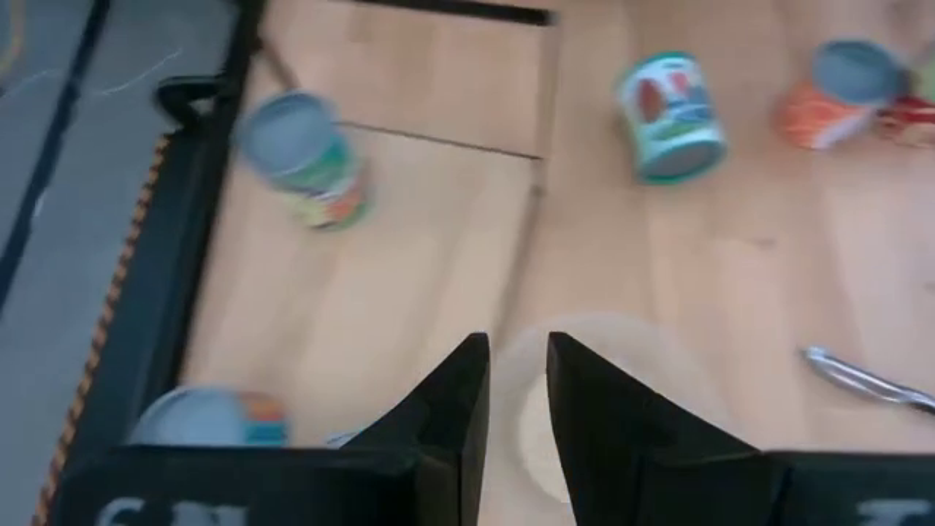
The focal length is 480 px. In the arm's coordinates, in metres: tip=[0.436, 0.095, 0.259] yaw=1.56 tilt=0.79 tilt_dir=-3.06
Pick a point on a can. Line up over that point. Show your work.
Can: at (663, 100)
Spot straight below the gripper: (523, 444)
Error right in the image ~ 0.119 m
Error up in the image ~ 0.238 m
Image right, in the arm's axes = (cos(yaw), sin(yaw)) = (cos(1.56), sin(1.56)) = (0.011, 1.000)
Image up, in the arm's axes = (-sin(yaw), cos(yaw)) = (-1.000, 0.011)
Move = error right * image right + error up * image up = 0.119 * (0.011, 1.000) + 0.238 * (-1.000, 0.011) = (-0.237, 0.122) m
New position = tip + move = (0.436, 0.095) + (-0.237, 0.122) = (0.199, 0.217) m
Distance to move = sqrt((-0.237)**2 + 0.122**2) = 0.267 m
Already lined up (within 0.02 m)? 0.267 >= 0.02, so no
